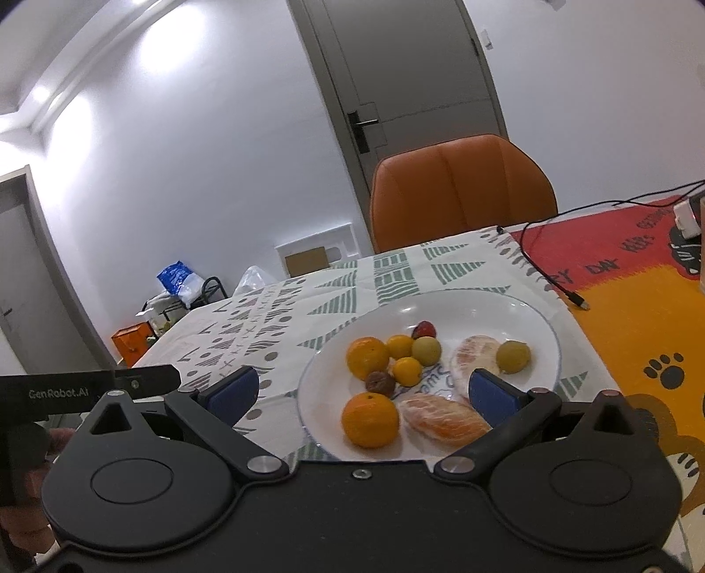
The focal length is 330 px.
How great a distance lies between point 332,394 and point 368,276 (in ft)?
0.856

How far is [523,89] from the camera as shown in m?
1.082

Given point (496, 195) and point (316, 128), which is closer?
point (496, 195)

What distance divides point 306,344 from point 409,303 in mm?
134

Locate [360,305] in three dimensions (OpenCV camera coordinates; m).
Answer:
(-0.002, 0.019, 0.427)

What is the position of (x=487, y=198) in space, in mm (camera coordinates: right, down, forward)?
(313, -233, 762)

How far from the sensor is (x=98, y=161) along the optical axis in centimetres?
161.4

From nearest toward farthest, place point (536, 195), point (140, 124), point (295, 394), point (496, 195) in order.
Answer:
point (295, 394) → point (536, 195) → point (496, 195) → point (140, 124)

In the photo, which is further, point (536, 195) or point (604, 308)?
point (536, 195)

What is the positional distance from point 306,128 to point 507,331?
1.618 meters

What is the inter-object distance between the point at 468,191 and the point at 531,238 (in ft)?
1.151

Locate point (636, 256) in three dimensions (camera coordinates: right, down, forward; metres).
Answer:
(0.356, -0.045, 0.316)

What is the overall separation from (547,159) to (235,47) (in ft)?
5.551

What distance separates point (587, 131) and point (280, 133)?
4.705 ft

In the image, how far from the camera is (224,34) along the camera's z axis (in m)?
1.301

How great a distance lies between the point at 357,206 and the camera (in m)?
1.714

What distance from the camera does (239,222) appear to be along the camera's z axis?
178.9 centimetres

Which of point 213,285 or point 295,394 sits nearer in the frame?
point 295,394

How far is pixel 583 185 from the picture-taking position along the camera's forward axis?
3.088ft

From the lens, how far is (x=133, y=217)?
5.872ft

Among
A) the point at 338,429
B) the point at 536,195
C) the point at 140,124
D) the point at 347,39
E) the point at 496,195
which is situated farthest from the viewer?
the point at 140,124

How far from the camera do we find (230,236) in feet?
6.001

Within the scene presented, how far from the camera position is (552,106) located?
3.051 feet
